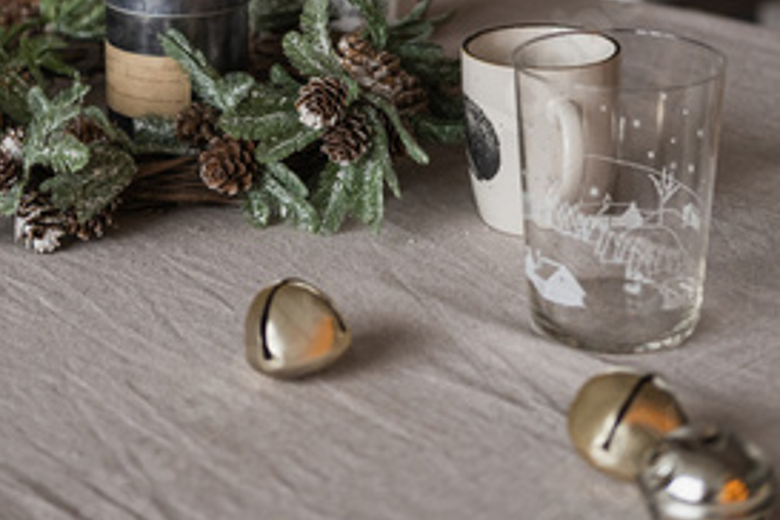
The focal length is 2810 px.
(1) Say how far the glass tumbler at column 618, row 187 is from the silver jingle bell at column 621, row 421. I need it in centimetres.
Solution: roughly 14 cm
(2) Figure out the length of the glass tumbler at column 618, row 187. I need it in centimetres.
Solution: Approximately 15 cm.
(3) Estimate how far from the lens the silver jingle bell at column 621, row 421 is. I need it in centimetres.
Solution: 116 cm, roughly.
